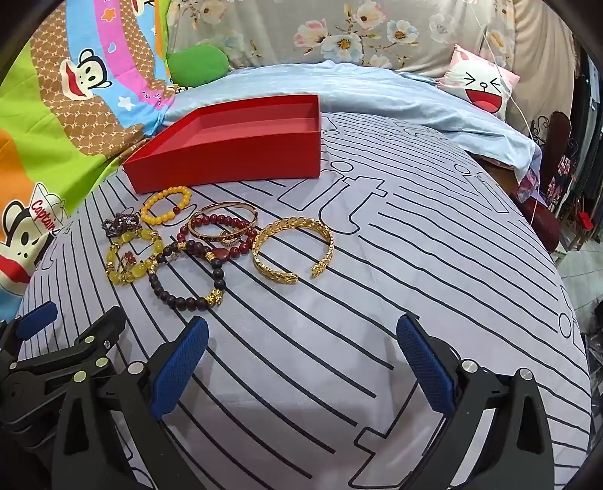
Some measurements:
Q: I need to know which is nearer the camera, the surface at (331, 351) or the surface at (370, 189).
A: The surface at (331, 351) is in front.
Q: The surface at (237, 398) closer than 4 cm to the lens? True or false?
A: False.
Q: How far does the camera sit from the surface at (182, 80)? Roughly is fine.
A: 76 cm or so.
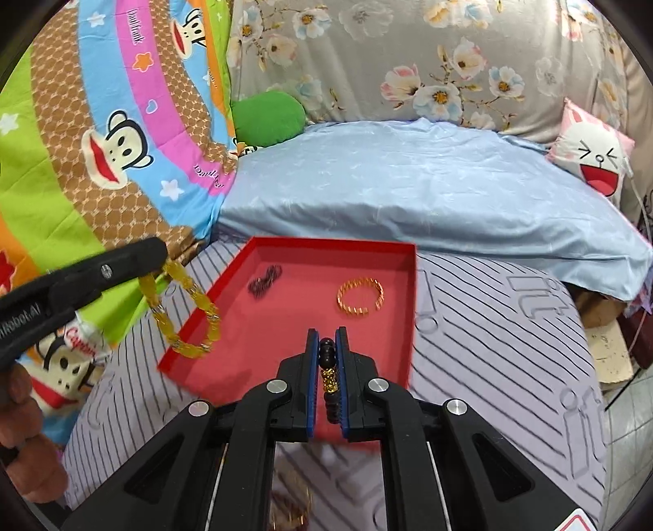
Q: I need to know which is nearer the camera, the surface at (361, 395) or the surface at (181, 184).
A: The surface at (361, 395) is in front.
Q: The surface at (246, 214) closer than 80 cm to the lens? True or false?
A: True.
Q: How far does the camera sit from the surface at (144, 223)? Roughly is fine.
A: 42 cm or so.
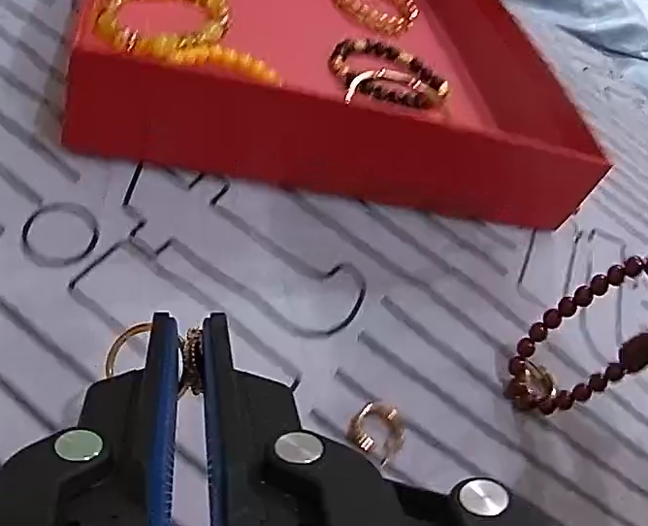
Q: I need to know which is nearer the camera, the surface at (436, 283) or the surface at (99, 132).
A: The surface at (99, 132) is in front.
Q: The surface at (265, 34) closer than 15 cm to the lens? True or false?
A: False.
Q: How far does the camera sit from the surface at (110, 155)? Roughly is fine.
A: 21 cm or so.
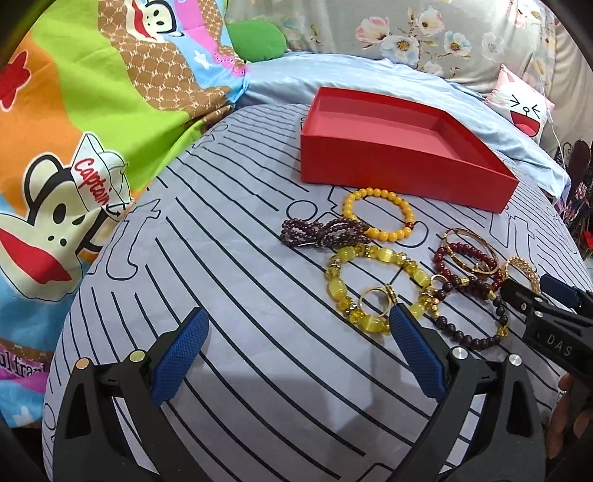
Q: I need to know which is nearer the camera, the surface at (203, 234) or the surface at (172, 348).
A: The surface at (172, 348) is in front.
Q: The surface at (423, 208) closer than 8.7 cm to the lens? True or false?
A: False.
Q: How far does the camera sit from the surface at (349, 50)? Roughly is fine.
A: 87 cm or so.
